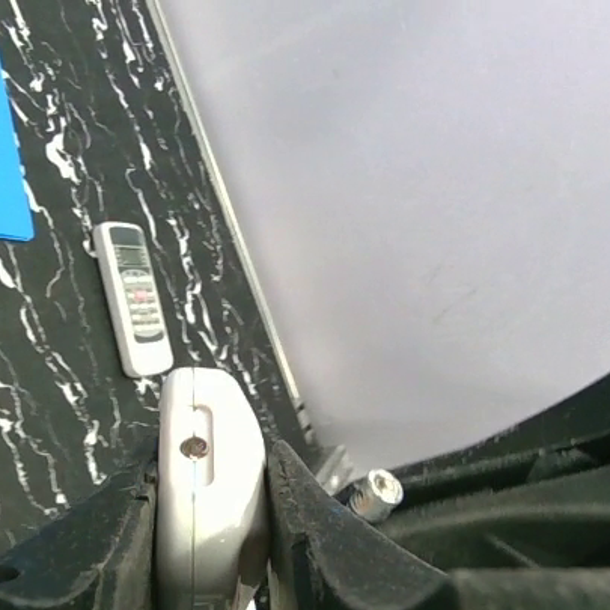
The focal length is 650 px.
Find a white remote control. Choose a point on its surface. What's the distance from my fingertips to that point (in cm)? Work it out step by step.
Where the fingertips would meet: at (215, 445), depth ≈ 14.9 cm
White remote control: at (119, 237), depth ≈ 56.0 cm
Ahead = object depth − fingertip depth = 56.0 − 14.9 = 41.1 cm
Right of the fingertips ≈ -8.9 cm
Down from the fingertips ≈ -13.0 cm
Straight-line distance = √(ahead² + right² + down²) = √(41.1² + (-8.9)² + (-13.0)²) = 44.0 cm
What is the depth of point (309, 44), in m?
0.72
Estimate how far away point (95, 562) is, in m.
0.08
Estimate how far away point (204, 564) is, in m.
0.11
